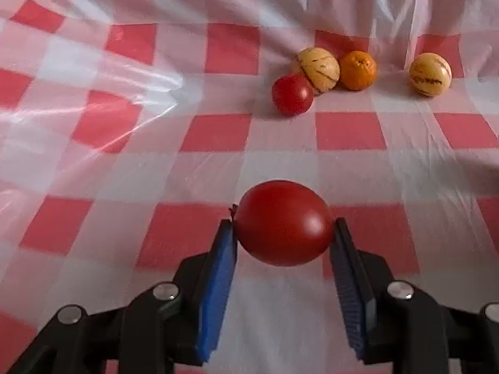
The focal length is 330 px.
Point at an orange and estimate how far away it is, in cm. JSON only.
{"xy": [357, 70], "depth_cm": 31.1}
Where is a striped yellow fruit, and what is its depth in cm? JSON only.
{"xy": [317, 70], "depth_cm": 29.8}
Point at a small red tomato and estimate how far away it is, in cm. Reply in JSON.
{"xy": [292, 94], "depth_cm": 28.4}
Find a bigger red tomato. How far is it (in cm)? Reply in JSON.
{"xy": [285, 230], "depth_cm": 11.2}
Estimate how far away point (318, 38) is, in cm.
32.5
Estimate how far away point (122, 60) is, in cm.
29.9
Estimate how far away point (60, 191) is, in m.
0.233
